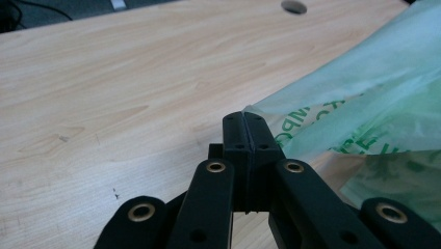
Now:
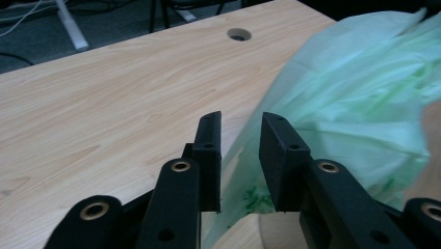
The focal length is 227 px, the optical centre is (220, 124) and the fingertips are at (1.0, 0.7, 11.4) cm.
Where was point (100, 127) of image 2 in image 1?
[149, 87]
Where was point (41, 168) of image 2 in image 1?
[93, 120]
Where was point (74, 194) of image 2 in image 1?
[124, 150]
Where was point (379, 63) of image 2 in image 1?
out of view
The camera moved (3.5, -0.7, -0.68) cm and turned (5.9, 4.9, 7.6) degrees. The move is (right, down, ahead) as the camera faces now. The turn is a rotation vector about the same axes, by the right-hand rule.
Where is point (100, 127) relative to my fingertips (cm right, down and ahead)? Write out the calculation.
Match in image 1: (149, 87)
Lens distortion: small
Without the rotation = (149, 87) rotated by (-5.9, -4.9, -7.6) degrees = (125, 121)
Disparity in x = 125 − 100 = 25 px
Pixels from centre = 125 − 220 = -95 px
Depth = (focal length × move right − pixels from centre × move ahead) ÷ disparity = (227 × 3.5 − (-95) × (-0.68)) ÷ 25 = (794.5 − 64.6) ÷ 25 = 729.9 ÷ 25 = 29.2 cm
Right of the camera ≈ -15.6 cm
Down from the camera ≈ 0.3 cm
From the fingertips = (right, down, depth) − fingertips = (-15.6, 0.3, 29.2) − (1.0, 0.7, 11.4) = (-16.6, -0.4, 17.8) cm
Is that point where the fingertips would close? no
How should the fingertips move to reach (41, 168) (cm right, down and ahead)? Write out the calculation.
Match in image 1: (93, 120)
Lens distortion: small, but there's too little parallax to triangulate reliably
Estimated depth ≈ 24.3 cm
Right of the camera ≈ -19.5 cm
Down from the camera ≈ 4.8 cm
From the fingertips = (right, down, depth) − fingertips = (-19.5, 4.8, 24.3) − (1.0, 0.7, 11.4) = (-20.5, 4.1, 12.9) cm
Is that point where the fingertips would close? no
